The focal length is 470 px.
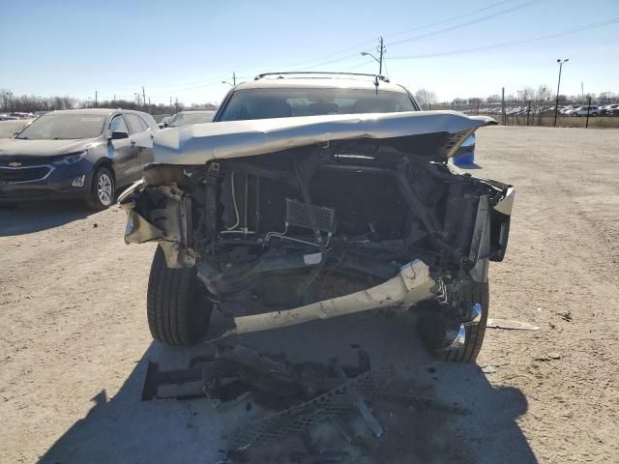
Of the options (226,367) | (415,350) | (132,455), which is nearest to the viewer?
(132,455)

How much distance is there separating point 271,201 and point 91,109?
7.28 metres

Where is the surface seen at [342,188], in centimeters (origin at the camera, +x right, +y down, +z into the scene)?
(22, -28, 307)

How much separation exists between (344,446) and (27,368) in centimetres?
216

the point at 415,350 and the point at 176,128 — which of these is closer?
the point at 176,128

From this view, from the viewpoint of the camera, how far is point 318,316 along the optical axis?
8.34ft

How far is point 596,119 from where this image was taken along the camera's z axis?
34.0 m

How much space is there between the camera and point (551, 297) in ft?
13.7

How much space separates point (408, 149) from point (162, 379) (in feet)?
7.08

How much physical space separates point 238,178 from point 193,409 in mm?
1389

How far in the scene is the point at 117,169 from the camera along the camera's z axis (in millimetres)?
8055

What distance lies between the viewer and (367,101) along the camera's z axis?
4.20 meters

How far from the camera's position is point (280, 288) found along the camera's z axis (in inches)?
101

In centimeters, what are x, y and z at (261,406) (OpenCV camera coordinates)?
(-28, 102, 272)

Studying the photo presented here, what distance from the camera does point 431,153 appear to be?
9.93 feet

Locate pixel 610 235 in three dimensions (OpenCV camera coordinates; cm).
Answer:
(386, 4, 596)

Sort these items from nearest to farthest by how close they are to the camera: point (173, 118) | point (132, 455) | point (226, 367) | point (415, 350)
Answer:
point (132, 455), point (226, 367), point (415, 350), point (173, 118)

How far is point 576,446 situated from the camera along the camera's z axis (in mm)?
2434

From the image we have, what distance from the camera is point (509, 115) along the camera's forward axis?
45.3 meters

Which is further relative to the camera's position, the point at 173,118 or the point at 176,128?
the point at 173,118

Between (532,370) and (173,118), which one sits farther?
(173,118)

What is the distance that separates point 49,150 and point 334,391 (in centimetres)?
653

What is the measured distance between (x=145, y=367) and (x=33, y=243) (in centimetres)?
362
